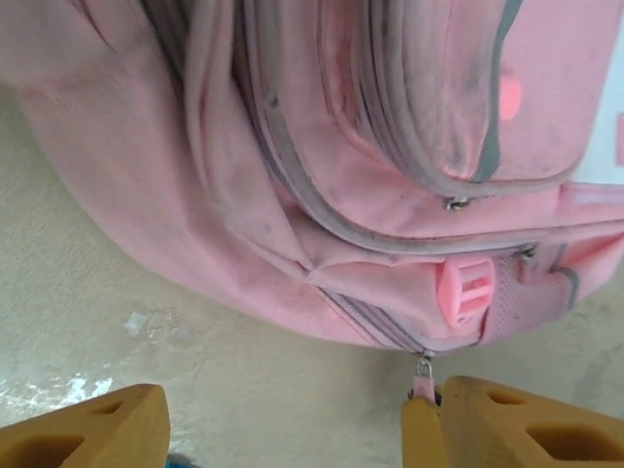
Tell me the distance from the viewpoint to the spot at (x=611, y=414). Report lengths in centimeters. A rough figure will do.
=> 61
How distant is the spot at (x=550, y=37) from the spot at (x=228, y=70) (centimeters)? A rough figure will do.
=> 12
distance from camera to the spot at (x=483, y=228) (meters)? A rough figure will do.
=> 0.20
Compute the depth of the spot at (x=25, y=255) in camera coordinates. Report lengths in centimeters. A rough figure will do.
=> 14
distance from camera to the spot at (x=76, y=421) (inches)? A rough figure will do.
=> 3
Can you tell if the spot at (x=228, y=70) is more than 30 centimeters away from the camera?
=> No
